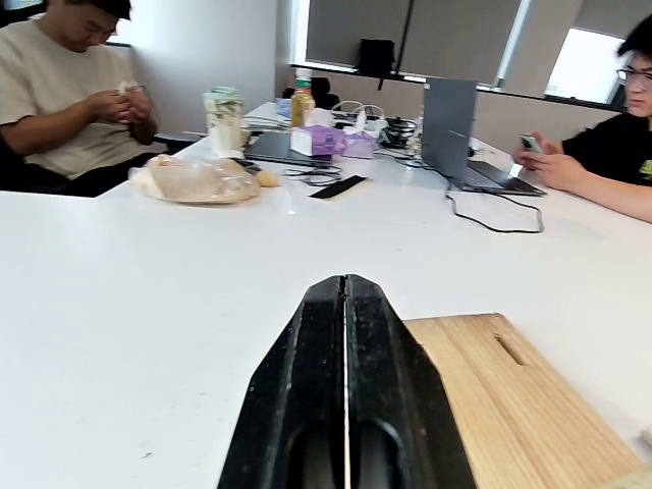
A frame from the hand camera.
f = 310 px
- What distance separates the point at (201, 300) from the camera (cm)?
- 32.1 centimeters.
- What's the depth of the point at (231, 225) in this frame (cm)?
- 47.1 centimeters.
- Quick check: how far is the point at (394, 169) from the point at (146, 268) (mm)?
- 700 millimeters.
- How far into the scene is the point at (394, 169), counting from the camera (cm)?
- 87.4 centimeters.
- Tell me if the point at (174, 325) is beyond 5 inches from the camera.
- Yes.
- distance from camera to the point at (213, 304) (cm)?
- 31.9 centimeters.
